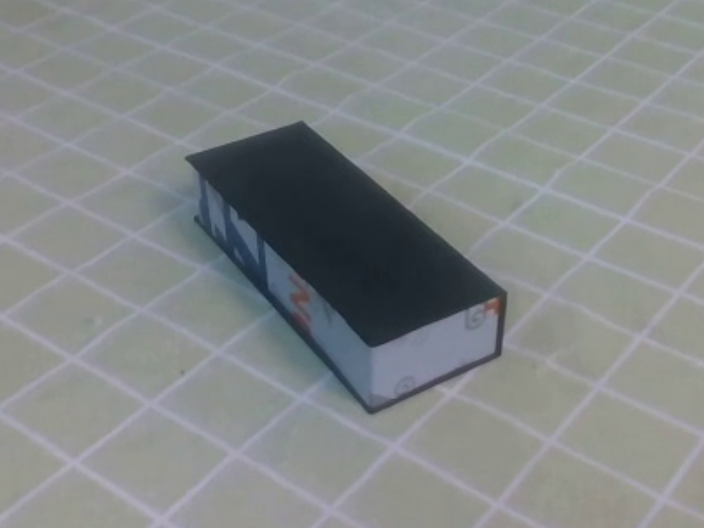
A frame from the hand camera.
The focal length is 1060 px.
Operator: Does the camera see the spot at (483, 9) at a greater distance than the spot at (470, 418)? (Y/N)
Robot: Y
Operator: The spot at (376, 324) or the spot at (7, 247): which one is farther away from the camera? Reply in plain English.
Robot: In terms of distance to the camera, between the spot at (376, 324) and the spot at (7, 247) the larger belongs to the spot at (7, 247).
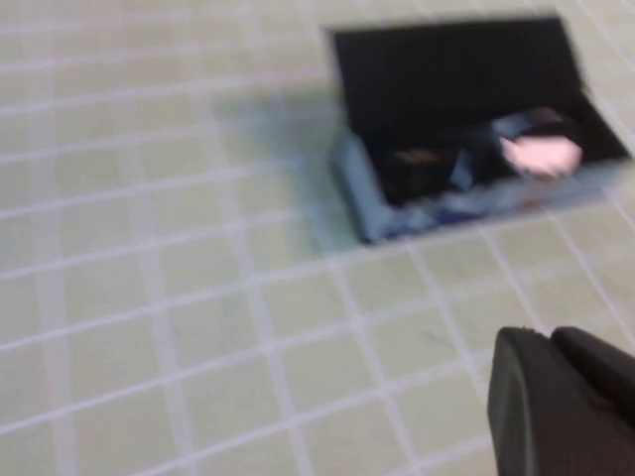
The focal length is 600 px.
Operator: Does the camera see the spot at (272, 286) at a greater distance than the spot at (287, 117)? (Y/N)
Robot: N
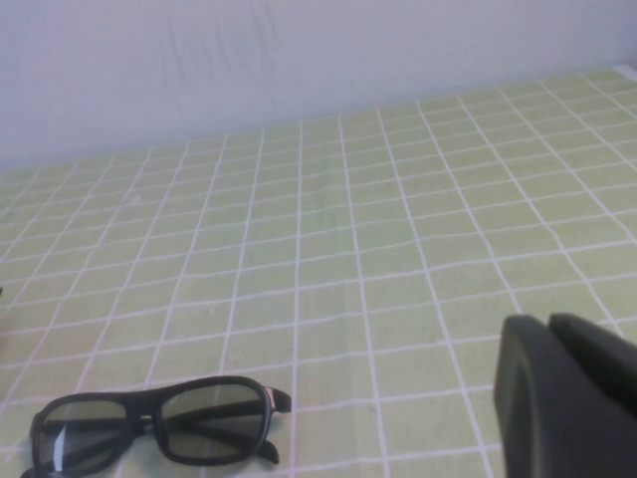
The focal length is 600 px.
Operator: Does the camera see the spot at (258, 252) at a greater distance than the spot at (408, 283)? (Y/N)
Robot: Y
